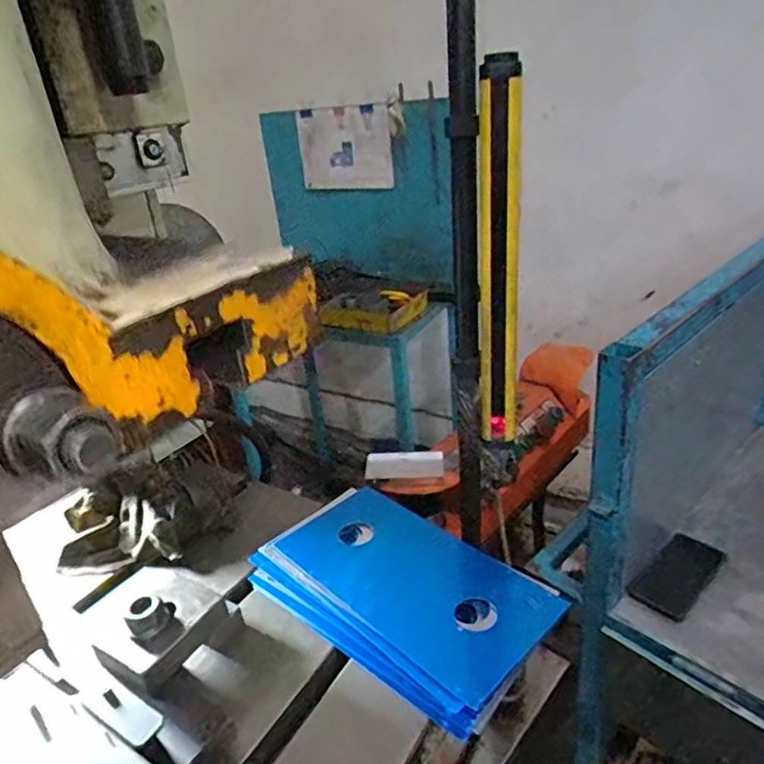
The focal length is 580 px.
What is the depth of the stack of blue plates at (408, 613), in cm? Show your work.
Endpoints: (261, 546), (487, 713)
Actual size ≈ 29.6 cm
Size in the image = √((487 − 261)² + (713 − 546)²) = 281 px
Depth = focal length × actual size / size in the image = 580 × 29.6 / 281 = 61.1 cm
